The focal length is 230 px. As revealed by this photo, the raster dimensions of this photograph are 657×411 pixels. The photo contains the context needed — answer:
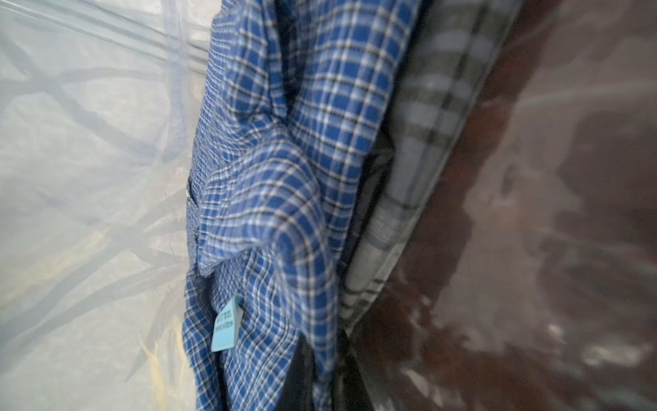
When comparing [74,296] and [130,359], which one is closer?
[74,296]

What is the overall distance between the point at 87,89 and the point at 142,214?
7.43 inches

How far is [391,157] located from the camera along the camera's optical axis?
66 millimetres

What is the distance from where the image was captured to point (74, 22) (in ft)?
1.069

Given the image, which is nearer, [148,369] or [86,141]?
[86,141]

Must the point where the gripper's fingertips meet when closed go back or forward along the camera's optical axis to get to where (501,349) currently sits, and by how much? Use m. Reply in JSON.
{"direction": "back", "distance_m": 0.042}

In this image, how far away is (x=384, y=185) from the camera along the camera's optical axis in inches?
2.75

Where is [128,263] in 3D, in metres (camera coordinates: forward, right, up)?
(0.384, -0.323, -0.089)

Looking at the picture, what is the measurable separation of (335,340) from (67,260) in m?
0.473

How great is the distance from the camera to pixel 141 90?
37.8cm

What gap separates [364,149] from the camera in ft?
0.206

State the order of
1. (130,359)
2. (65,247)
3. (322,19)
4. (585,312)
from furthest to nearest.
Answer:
(130,359) > (65,247) > (322,19) > (585,312)

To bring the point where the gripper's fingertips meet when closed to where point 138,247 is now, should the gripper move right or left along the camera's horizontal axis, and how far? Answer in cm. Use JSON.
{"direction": "left", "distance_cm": 31.2}

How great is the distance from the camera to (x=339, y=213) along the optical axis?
7.0 centimetres

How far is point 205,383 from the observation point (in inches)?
5.92

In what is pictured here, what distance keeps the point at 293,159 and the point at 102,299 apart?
0.481 meters

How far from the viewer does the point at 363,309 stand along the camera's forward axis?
0.286ft

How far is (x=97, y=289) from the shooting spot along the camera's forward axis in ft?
1.200

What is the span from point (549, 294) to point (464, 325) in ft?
0.067

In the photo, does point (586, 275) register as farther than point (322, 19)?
No

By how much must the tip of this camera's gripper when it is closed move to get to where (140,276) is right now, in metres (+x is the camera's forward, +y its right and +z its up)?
(0.298, -0.311, -0.061)

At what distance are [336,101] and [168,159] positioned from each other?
44.2 centimetres

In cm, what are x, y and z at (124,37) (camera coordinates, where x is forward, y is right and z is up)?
(35.3, -30.4, 24.1)

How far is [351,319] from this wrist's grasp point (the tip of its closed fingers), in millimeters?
16

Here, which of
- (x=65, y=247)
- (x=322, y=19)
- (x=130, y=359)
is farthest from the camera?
(x=130, y=359)

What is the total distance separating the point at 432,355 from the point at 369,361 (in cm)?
2.9

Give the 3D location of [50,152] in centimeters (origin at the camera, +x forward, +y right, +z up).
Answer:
(32.8, -38.9, 7.2)
